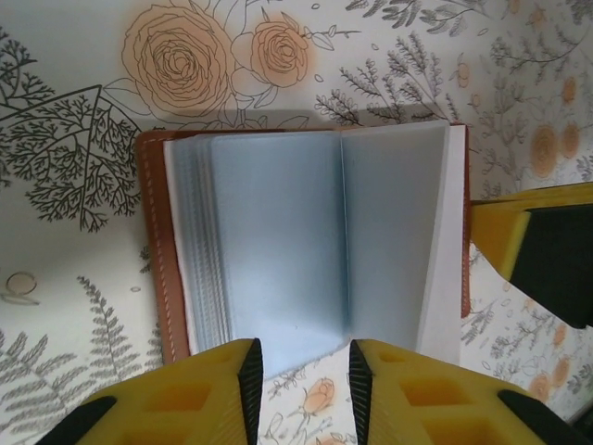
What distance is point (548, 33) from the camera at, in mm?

251mm.

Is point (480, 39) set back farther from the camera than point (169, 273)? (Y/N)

Y.

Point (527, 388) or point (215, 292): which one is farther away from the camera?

Point (527, 388).

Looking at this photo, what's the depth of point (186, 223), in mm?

127mm.

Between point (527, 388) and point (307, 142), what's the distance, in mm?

288mm.

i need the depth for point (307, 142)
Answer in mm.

144mm.

